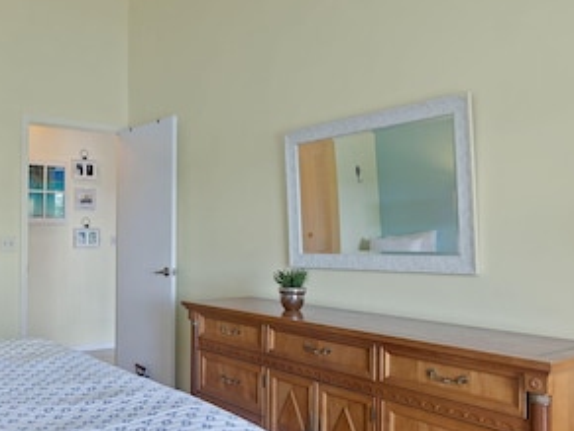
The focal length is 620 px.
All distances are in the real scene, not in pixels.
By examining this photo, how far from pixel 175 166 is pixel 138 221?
570 mm

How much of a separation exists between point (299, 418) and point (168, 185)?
202 centimetres

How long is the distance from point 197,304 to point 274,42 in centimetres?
158

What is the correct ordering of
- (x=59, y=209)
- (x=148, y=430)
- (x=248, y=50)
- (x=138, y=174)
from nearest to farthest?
(x=148, y=430)
(x=248, y=50)
(x=138, y=174)
(x=59, y=209)

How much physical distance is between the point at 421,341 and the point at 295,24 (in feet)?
6.45

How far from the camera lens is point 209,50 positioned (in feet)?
13.3

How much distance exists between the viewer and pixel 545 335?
2619mm

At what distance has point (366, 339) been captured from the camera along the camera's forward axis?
8.35ft

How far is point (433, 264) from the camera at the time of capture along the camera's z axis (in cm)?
291

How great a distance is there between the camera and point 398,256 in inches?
119

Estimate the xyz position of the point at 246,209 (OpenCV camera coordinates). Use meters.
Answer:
(-0.27, -0.04, 3.80)

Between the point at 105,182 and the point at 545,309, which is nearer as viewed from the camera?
the point at 545,309

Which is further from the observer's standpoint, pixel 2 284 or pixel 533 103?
pixel 2 284

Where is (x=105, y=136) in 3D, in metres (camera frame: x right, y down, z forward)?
(-1.82, -0.78, 5.92)

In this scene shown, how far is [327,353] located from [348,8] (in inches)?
69.0

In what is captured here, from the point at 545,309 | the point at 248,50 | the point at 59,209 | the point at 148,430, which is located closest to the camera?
the point at 148,430

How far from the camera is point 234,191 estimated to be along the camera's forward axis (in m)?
3.87

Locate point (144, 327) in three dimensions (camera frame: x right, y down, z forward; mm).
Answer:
(-1053, 819, 4405)

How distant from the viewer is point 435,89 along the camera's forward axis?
9.66ft

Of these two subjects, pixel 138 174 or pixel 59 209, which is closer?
pixel 138 174

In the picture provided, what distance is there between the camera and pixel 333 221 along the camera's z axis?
329 cm

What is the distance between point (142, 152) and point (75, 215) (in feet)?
5.37

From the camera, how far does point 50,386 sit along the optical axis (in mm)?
1930
